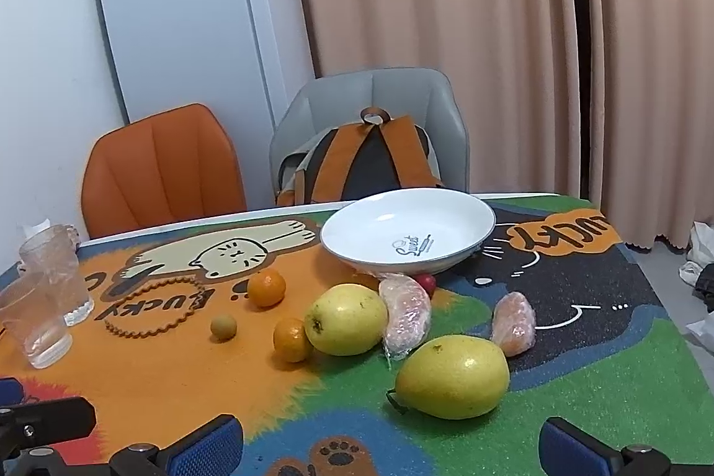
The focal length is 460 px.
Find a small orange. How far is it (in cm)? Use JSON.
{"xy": [292, 341], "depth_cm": 39.6}
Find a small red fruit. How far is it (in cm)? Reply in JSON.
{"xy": [425, 283], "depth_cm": 46.4}
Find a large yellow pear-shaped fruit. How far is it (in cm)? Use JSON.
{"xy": [453, 377], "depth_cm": 31.1}
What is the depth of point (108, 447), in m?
0.346
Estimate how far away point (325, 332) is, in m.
0.374
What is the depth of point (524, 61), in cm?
145.9
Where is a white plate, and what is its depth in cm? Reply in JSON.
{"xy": [376, 228], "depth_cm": 59.0}
